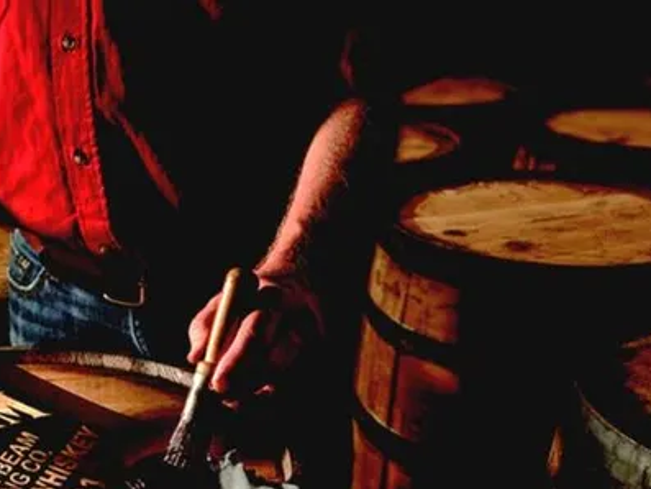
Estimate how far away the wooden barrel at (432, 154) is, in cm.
284.6
